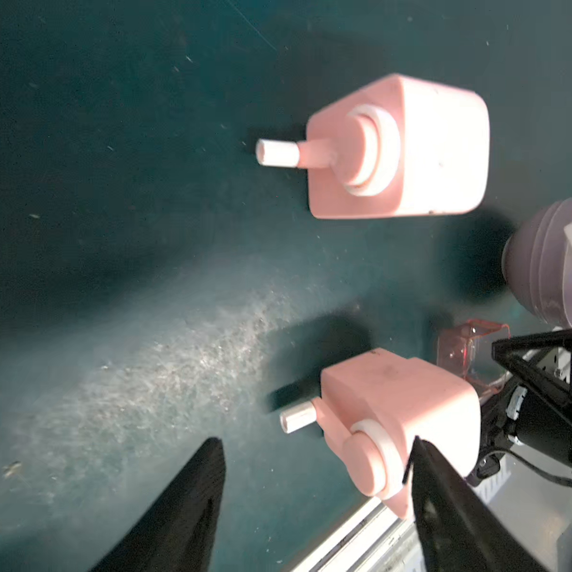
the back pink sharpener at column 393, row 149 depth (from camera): 124 millimeters.
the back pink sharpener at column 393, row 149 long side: 111 millimeters.
